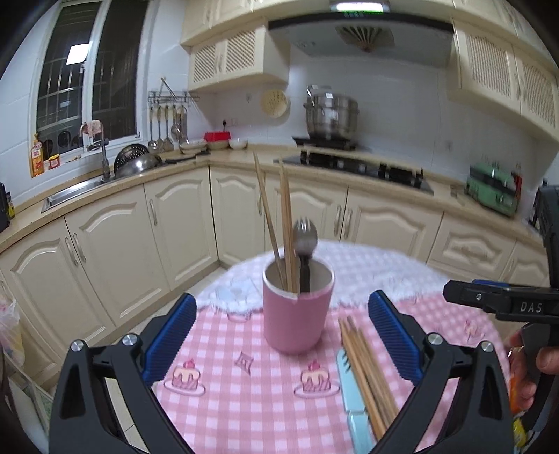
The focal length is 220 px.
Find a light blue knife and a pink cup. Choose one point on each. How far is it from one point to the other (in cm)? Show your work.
Light blue knife: at (352, 409), depth ~ 17.1 cm
Pink cup: at (293, 319), depth ~ 21.3 cm
Gap across the image ~ 12.5 cm
Depth gap = 21.3 - 17.1 = 4.2 cm
Straight-line distance = sqrt(gap across the image**2 + depth gap**2) = sqrt(12.5**2 + 4.2**2) = 13.2 cm
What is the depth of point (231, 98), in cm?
153.9
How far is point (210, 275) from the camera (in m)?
1.421
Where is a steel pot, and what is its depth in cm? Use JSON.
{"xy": [331, 114], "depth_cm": 91.3}
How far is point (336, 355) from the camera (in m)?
0.246
